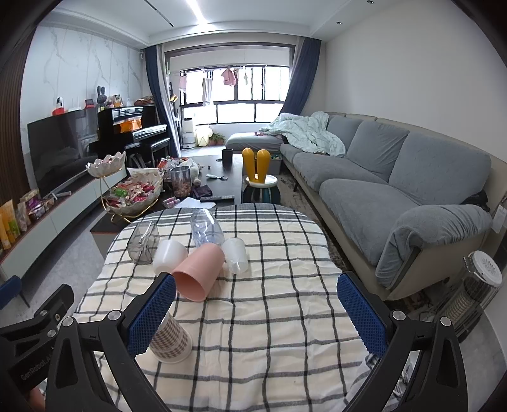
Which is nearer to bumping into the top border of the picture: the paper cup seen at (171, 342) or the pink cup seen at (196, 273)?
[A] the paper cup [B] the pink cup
[B]

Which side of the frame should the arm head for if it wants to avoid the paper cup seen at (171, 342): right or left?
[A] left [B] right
[B]

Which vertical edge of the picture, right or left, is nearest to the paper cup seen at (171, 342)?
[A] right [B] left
[B]

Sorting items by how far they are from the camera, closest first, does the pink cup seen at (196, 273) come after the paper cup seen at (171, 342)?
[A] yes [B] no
[A]

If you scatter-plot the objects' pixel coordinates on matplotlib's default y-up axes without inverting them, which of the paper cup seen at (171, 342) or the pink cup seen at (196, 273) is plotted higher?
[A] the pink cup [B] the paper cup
[B]

